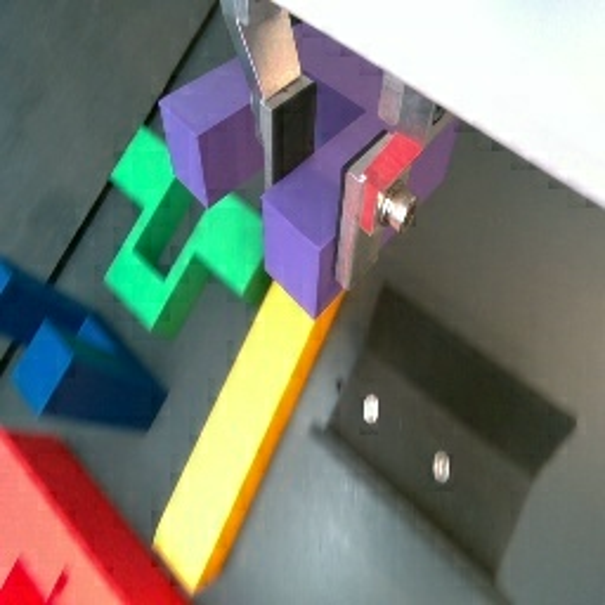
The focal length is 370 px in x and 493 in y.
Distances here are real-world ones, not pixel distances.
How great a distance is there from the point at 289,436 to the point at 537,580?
0.536 feet

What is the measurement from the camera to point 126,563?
24.2 cm

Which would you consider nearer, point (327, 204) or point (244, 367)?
point (327, 204)

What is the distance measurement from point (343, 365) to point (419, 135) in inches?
6.97

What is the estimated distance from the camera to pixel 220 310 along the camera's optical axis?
0.996 feet

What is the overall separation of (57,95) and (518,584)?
450 mm

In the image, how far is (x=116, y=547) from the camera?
0.820 ft

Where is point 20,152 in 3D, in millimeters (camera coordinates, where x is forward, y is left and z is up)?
(323, 243, 101)

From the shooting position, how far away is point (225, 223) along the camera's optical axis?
0.287m

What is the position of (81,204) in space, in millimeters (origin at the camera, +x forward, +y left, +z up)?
(348, 203, 72)

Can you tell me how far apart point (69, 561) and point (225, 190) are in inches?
7.71

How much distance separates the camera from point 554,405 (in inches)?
7.95

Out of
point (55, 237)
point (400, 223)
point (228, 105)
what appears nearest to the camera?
point (400, 223)

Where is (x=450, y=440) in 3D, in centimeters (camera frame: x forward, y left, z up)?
(23.8, -10.0, -6.6)

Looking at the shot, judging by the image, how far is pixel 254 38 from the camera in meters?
0.125

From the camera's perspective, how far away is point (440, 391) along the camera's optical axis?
239 mm

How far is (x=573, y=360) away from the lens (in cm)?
23.8

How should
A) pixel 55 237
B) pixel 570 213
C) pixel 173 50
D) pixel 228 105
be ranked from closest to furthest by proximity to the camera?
pixel 228 105 → pixel 570 213 → pixel 55 237 → pixel 173 50

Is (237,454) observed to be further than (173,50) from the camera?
No

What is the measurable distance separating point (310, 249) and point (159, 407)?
0.206 meters

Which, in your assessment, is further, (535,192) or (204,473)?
(535,192)

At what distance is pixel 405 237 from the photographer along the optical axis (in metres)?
0.283

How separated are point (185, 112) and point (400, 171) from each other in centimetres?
11.2
